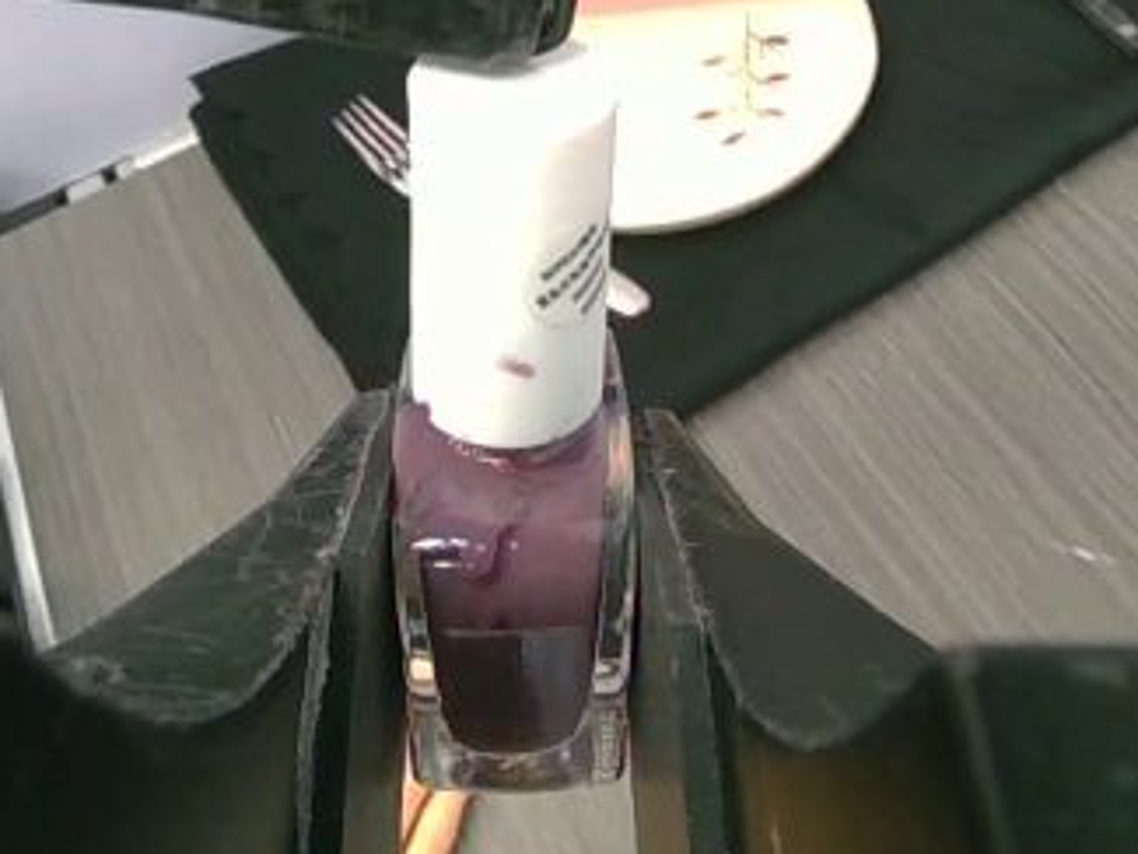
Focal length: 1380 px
Picture-wise, does getting the white cap at (509, 260) to the pink plate at (740, 33) require moving it down or up?
Options: down | up
up
Does the white cap at (509, 260) measure under 1 inch across?
Options: No | Yes
Yes
Seen from the wrist camera, is moving the pink plate at (740, 33) toward the white cap at (509, 260) a move to the right or to the left?
Options: right | left
left
Would a robot that picked up the pink plate at (740, 33) and carried it to the white cap at (509, 260) need to move it farther from the camera or closer to the camera?
Options: farther | closer
closer
